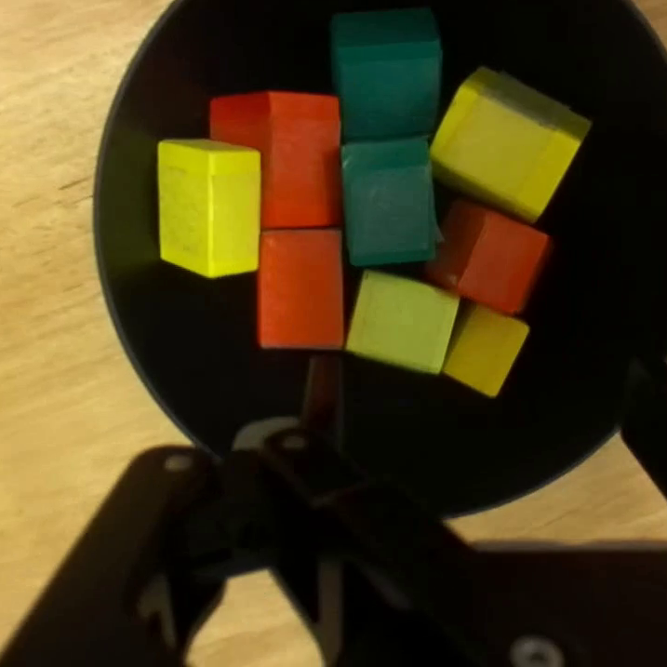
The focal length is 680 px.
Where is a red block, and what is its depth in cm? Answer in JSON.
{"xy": [283, 124], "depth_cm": 20.3}
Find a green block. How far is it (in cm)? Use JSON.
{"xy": [387, 49], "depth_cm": 20.6}
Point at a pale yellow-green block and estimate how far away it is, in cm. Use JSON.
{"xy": [208, 170], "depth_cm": 19.3}
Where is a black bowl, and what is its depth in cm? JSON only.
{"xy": [469, 449], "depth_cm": 23.5}
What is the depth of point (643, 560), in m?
0.093
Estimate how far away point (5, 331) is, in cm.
25.9
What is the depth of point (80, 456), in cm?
26.9
